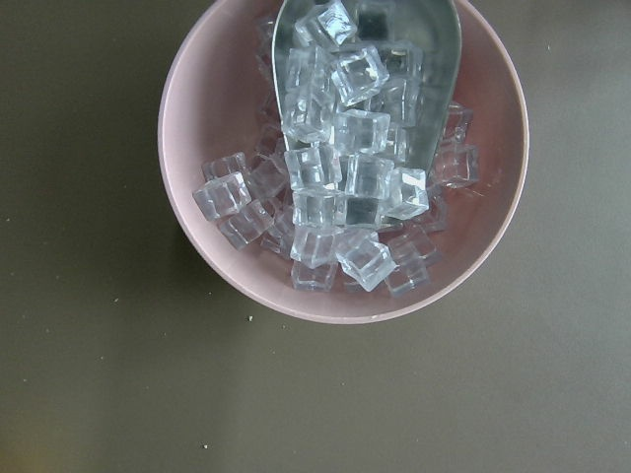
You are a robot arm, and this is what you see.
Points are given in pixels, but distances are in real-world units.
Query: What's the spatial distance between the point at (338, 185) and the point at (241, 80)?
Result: 102 millimetres.
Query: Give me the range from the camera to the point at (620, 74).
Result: 351 millimetres.
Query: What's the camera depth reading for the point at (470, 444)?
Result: 344 millimetres.
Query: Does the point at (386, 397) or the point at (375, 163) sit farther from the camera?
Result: The point at (386, 397).
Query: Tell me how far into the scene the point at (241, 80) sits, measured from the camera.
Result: 294 millimetres.
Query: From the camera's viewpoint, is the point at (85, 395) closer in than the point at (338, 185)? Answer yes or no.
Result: No.
